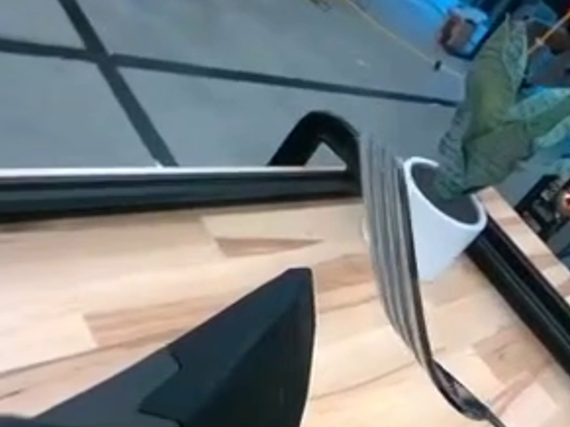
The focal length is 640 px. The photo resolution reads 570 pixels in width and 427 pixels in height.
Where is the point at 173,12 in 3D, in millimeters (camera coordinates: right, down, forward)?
(-456, -844, 2749)

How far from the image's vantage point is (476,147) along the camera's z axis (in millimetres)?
521

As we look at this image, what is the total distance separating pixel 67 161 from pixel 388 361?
1482 mm

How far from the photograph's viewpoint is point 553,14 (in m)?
3.805

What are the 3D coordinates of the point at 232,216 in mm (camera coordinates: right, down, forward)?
(-39, 2, 521)

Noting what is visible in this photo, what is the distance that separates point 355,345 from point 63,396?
20.9 cm

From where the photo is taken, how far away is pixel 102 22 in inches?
94.41

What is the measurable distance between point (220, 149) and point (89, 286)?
5.943 feet

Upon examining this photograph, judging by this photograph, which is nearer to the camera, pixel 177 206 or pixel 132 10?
pixel 177 206

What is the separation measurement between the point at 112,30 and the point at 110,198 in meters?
2.121

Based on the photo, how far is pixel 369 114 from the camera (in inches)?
119.03

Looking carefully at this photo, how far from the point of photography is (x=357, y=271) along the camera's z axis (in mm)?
550

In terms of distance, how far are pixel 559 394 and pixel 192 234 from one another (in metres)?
0.364

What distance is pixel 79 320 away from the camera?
388 mm

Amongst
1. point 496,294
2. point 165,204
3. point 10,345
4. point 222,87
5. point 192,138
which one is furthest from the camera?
point 222,87

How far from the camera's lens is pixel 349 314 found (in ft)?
1.651

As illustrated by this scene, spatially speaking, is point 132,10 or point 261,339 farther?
point 132,10

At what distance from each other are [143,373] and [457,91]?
4212 millimetres

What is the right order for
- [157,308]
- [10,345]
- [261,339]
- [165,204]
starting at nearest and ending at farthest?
[261,339] → [10,345] → [157,308] → [165,204]

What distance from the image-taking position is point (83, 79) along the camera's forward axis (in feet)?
6.882

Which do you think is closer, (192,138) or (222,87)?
(192,138)

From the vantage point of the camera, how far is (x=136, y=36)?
245.0 centimetres

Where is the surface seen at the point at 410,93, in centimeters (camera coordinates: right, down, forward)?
(72.0, -68.8, 354.8)
